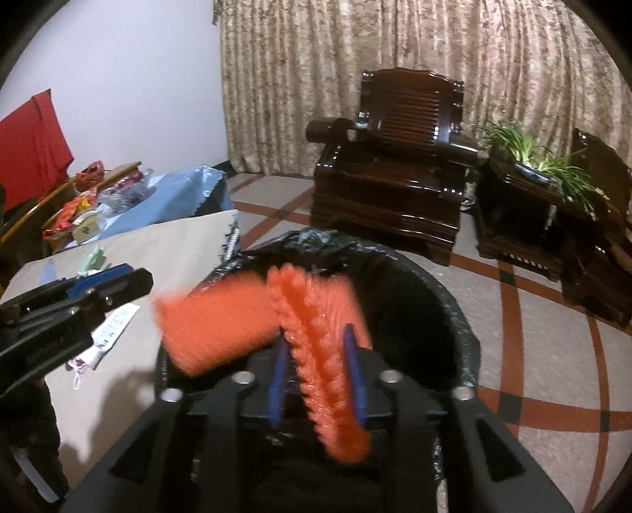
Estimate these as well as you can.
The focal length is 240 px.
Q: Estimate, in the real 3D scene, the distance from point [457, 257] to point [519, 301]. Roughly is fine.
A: ~0.4 meters
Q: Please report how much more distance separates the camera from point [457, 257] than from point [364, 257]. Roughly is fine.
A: ~0.8 meters
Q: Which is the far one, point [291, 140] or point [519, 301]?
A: point [291, 140]
